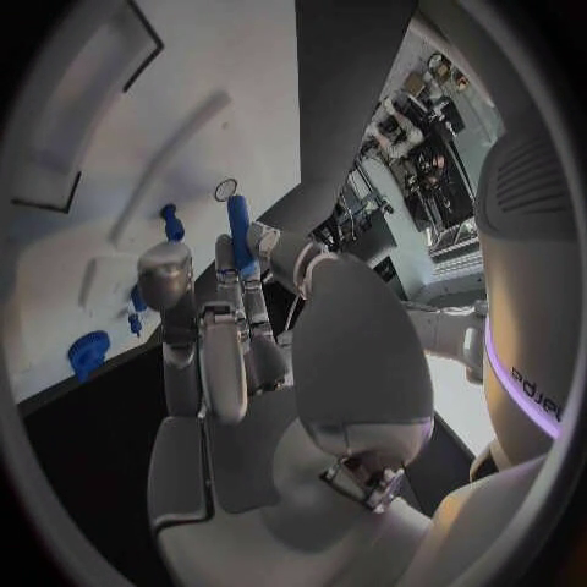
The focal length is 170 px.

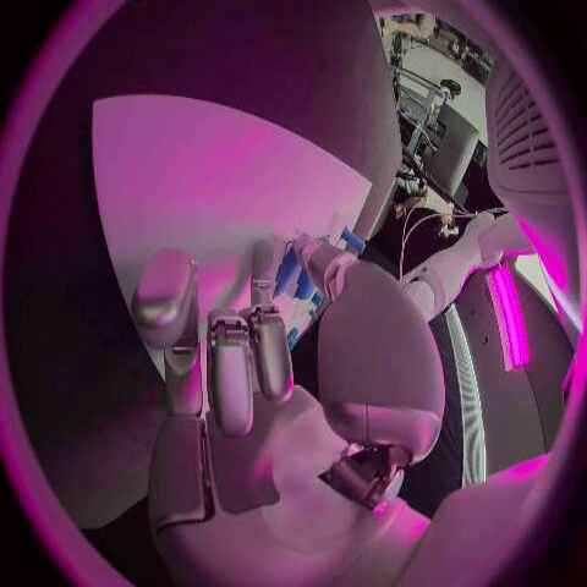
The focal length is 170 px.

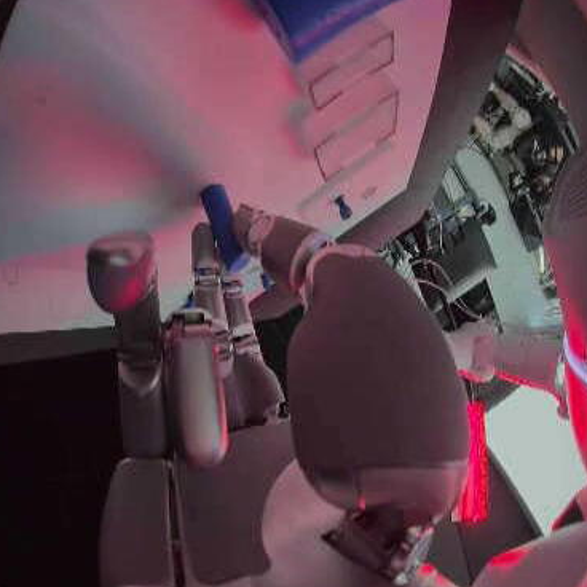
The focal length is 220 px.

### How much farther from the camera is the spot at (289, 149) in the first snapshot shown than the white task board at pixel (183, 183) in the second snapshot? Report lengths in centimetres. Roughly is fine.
9 centimeters

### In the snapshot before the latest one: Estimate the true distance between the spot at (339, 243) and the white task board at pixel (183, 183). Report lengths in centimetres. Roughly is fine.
28 centimeters

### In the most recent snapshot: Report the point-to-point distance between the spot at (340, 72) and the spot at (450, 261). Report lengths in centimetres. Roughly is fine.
165 centimeters

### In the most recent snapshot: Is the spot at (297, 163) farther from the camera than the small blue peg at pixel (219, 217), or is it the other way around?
the spot at (297, 163)

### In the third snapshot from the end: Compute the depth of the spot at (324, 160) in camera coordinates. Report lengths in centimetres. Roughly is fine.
22 centimeters

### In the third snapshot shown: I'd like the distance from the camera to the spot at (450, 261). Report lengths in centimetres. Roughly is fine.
131 centimeters

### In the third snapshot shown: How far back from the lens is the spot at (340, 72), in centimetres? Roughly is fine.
10 centimeters

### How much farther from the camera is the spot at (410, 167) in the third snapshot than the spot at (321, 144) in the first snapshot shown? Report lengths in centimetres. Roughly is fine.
9 centimeters

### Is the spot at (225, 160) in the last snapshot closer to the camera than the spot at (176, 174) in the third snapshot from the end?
no

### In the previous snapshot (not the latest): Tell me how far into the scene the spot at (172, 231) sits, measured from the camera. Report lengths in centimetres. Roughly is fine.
7 centimeters

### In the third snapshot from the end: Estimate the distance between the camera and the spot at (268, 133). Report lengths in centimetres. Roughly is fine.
11 centimeters

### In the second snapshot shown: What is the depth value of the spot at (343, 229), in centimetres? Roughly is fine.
28 centimeters

